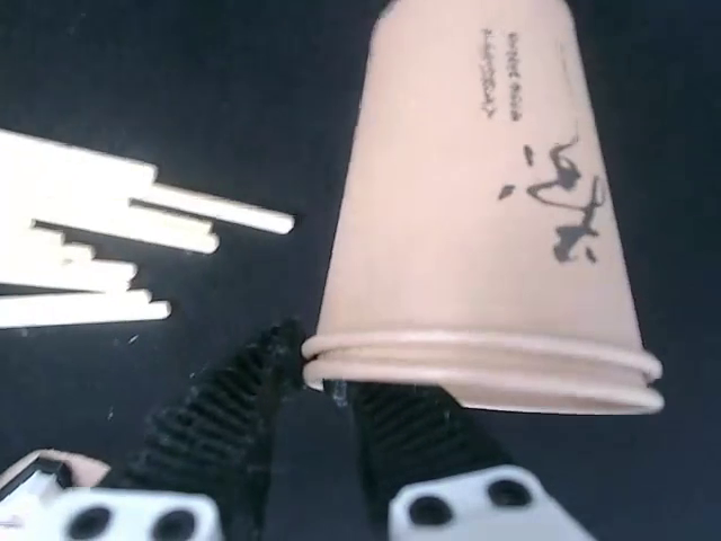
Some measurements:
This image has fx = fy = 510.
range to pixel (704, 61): 14.7 centimetres.
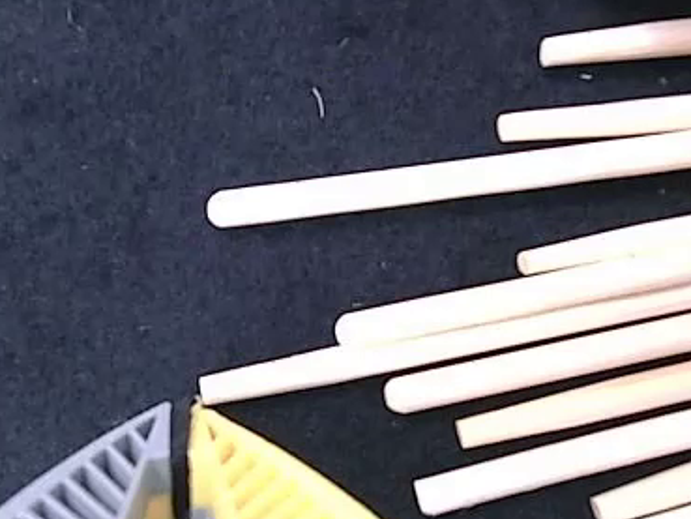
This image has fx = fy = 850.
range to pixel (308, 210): 13.3 centimetres.
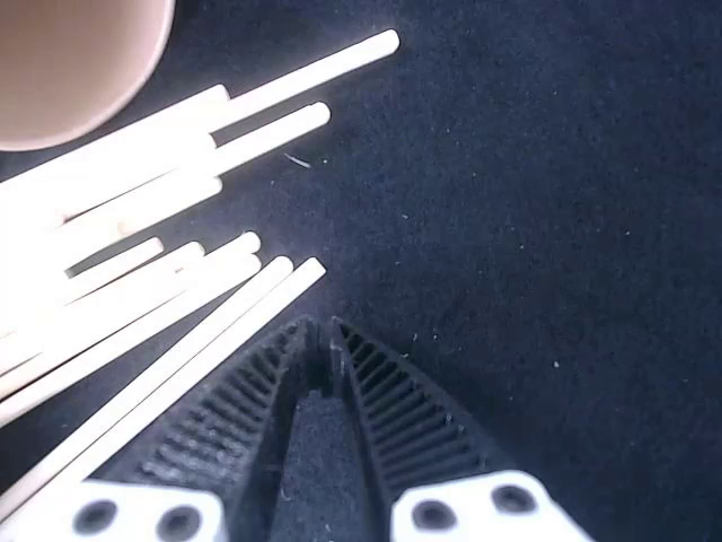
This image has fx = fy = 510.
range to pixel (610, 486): 12.6 centimetres.
